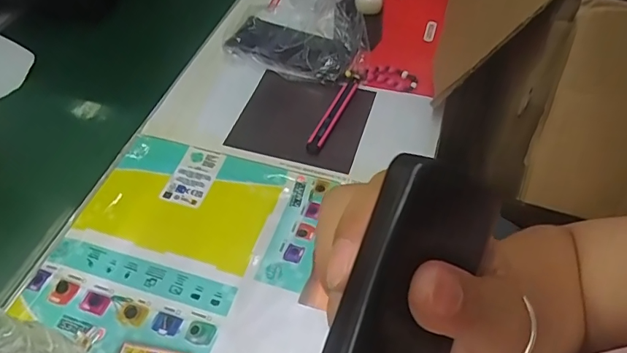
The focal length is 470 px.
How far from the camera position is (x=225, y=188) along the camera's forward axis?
50.1cm

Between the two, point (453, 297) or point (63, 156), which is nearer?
point (453, 297)

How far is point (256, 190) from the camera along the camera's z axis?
1.633 feet

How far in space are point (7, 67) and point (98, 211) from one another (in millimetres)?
290

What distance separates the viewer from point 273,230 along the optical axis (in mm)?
466

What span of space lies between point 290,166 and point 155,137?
16.2 cm

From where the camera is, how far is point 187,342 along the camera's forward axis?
0.40 meters

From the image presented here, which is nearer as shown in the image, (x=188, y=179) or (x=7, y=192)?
(x=188, y=179)

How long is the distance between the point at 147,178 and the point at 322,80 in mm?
242

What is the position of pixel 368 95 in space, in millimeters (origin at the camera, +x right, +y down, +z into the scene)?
(69, -100, 585)

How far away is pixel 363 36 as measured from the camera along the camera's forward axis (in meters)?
0.61

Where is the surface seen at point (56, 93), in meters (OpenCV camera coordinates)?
(-0.387, -0.124, 0.717)

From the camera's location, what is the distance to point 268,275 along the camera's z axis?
17.04 inches

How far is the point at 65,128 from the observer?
0.73 m

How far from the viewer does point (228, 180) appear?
1.659 ft

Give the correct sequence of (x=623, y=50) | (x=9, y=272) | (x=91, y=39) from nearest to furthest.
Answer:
(x=623, y=50)
(x=9, y=272)
(x=91, y=39)

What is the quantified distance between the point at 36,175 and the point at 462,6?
2.106ft

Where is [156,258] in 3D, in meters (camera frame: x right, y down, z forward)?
(-0.147, 0.076, 0.444)

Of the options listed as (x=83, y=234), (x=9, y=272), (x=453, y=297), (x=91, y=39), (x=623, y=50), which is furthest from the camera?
(x=91, y=39)

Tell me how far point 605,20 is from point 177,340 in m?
0.44

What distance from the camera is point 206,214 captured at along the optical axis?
0.48 meters

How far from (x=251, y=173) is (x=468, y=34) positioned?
0.40 metres
